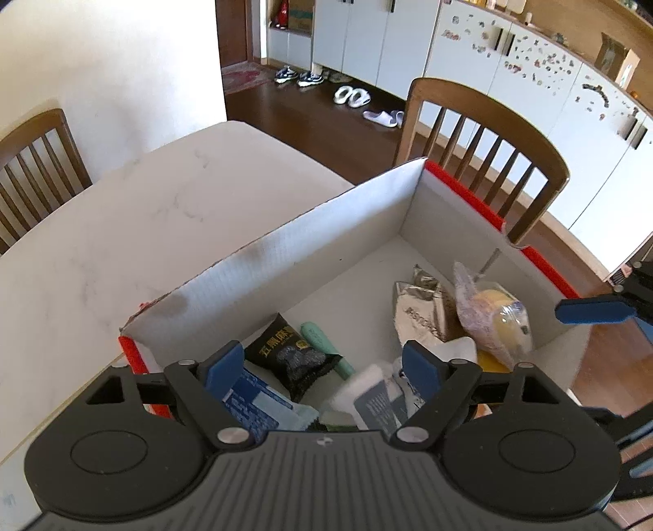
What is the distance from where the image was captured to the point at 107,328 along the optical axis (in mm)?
256

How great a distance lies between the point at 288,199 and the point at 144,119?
924 mm

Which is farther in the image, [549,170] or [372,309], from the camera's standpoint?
[549,170]

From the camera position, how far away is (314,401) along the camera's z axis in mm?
237

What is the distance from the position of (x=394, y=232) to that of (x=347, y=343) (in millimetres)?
135

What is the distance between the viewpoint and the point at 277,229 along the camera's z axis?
0.194 metres

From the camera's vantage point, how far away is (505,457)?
0.045 meters

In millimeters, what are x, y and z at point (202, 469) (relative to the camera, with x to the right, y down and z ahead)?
(-23, 38, 47)

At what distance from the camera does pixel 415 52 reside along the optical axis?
146.0 cm

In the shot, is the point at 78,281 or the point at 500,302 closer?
the point at 500,302

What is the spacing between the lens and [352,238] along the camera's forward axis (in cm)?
27.2

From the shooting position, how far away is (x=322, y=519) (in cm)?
3.7

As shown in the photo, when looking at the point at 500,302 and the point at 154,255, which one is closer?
the point at 500,302

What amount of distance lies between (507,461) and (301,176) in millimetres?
390

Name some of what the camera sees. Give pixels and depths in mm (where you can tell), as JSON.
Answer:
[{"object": "green stick", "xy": [326, 347]}, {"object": "black packet", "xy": [292, 355], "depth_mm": 225}]

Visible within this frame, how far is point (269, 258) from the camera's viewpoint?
0.206m

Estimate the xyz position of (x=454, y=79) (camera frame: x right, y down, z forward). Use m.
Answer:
(0.767, -1.121, 1.412)

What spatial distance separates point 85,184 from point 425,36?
6.146 feet
